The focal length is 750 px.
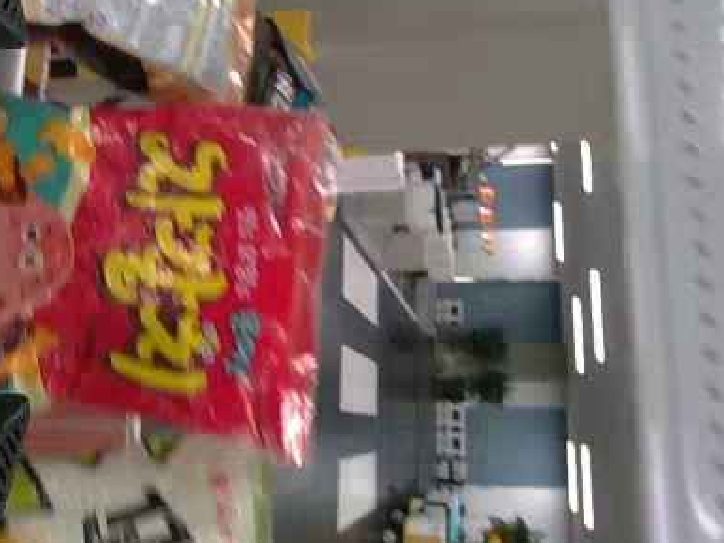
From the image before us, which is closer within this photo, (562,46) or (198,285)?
(198,285)

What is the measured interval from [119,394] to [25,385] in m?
0.041

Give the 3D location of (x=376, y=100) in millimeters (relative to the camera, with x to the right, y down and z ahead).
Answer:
(38, -474, 2037)

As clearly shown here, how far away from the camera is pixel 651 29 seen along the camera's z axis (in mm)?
370

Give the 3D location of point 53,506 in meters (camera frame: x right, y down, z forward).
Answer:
(-0.133, 0.102, 0.320)

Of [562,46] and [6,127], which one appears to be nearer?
[6,127]

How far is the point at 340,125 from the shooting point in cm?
219.3

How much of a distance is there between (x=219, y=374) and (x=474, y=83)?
171.9cm

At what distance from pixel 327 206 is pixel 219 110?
0.252ft

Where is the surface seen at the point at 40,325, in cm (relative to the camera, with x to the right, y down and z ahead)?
(-13.8, 2.3, 31.4)

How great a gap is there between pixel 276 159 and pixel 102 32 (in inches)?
4.10

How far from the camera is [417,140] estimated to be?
7.508 ft

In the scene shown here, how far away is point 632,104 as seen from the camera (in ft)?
1.201

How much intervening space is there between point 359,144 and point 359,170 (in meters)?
0.259

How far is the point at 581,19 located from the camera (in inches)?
64.57

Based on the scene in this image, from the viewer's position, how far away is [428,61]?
182.6 cm

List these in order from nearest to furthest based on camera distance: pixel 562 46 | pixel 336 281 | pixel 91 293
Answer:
pixel 91 293, pixel 562 46, pixel 336 281

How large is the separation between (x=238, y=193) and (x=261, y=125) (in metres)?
0.044

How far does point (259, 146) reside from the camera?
1.214 ft

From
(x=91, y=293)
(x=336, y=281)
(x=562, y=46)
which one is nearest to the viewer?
(x=91, y=293)

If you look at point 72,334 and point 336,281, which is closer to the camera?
point 72,334

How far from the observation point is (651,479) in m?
0.339

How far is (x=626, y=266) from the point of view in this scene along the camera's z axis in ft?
1.163
